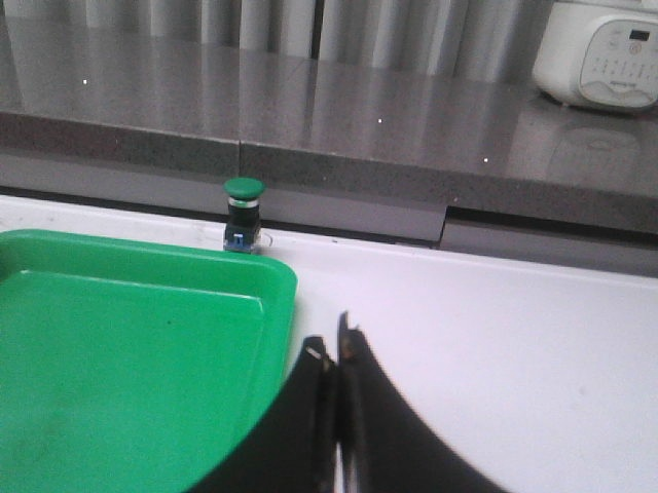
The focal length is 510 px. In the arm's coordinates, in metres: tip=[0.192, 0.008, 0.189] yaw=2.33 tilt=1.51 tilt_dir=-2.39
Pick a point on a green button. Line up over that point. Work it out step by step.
Green button: pixel (244, 212)
Spot straight below the gripper: below the image
Gap right in the image ≈ -0.073 m
Gap up in the image ≈ 0.342 m
Image right, in the arm's axes = (cos(yaw), sin(yaw)) = (cos(2.33), sin(2.33)) = (-0.688, 0.725)
Image up, in the arm's axes = (-sin(yaw), cos(yaw)) = (-0.725, -0.688)
Move = gap right × image right + gap up × image up = -0.073 × (-0.688, 0.725) + 0.342 × (-0.725, -0.688) = (-0.198, -0.288) m
Target = tip + move = (0.192, 0.008) + (-0.198, -0.288) = (-0.006, -0.280) m
Distance to move = √((-0.198)² + (-0.288)²) = 0.349 m
Already lined up (within 0.02 m)? 0.349 ≥ 0.02, so no
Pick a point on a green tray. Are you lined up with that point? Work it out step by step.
Green tray: pixel (144, 370)
Spot straight below the gripper: below the image
Gap right in the image ≈ -0.117 m
Gap up in the image ≈ 0.185 m
Image right, in the arm's axes = (cos(yaw), sin(yaw)) = (cos(2.33), sin(2.33)) = (-0.688, 0.725)
Image up, in the arm's axes = (-sin(yaw), cos(yaw)) = (-0.725, -0.688)
Move = gap right × image right + gap up × image up = -0.117 × (-0.688, 0.725) + 0.185 × (-0.725, -0.688) = (-0.054, -0.212) m
Target = tip + move = (0.192, 0.008) + (-0.054, -0.212) = (0.138, -0.204) m
Distance to move = √((-0.054)² + (-0.212)²) = 0.219 m
Lined up (within 0.02 m)? 0.219 ≥ 0.02, so no
